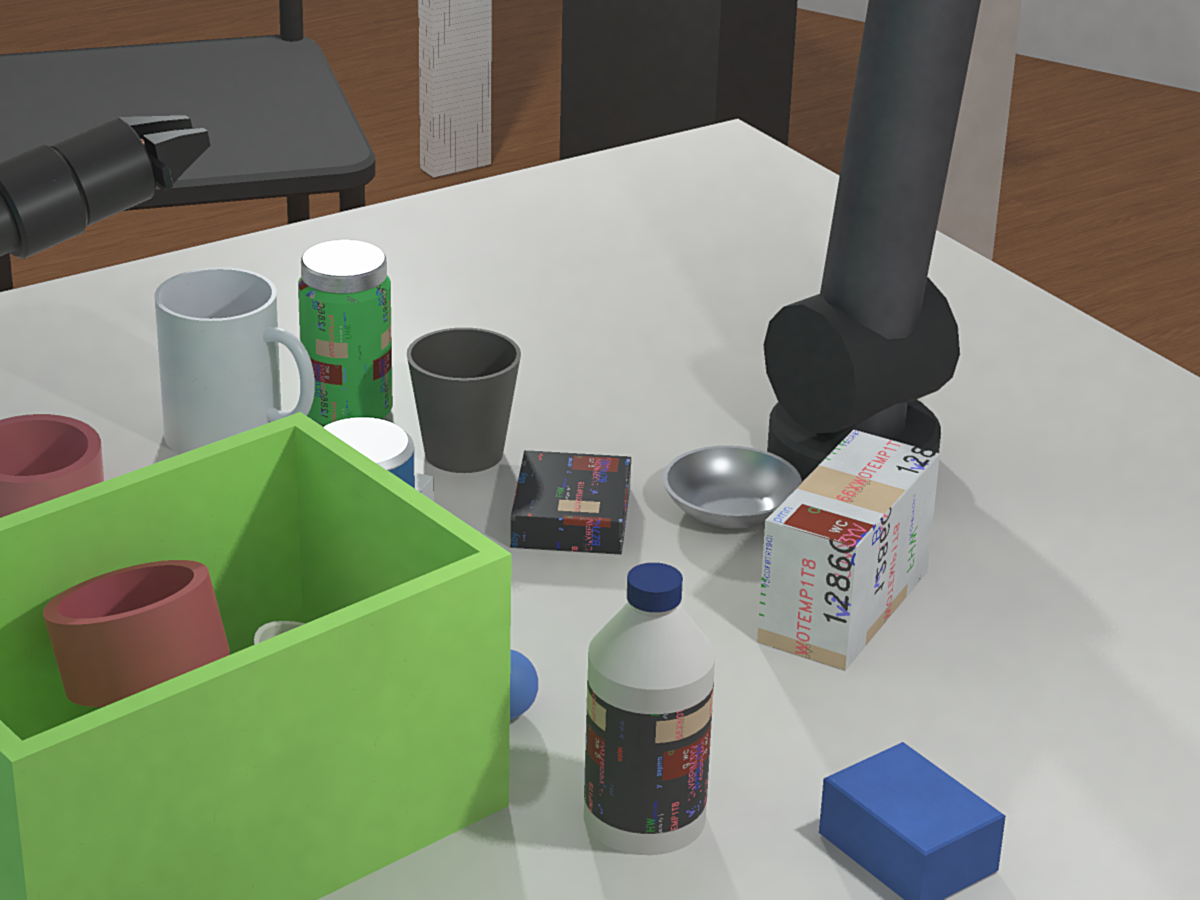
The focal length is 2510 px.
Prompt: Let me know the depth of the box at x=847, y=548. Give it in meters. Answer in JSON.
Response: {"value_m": 1.52}

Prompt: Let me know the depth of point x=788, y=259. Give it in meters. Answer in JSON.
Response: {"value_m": 2.08}

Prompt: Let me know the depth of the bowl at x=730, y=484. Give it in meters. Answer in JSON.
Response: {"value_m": 1.75}

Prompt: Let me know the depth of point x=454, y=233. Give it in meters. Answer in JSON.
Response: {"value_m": 2.11}

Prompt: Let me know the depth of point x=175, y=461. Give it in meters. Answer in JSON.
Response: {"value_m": 1.43}

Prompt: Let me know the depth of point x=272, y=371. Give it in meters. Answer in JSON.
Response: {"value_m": 1.76}

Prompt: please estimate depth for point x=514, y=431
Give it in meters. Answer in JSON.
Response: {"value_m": 1.82}

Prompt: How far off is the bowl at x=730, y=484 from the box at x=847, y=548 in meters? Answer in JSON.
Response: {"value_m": 0.24}

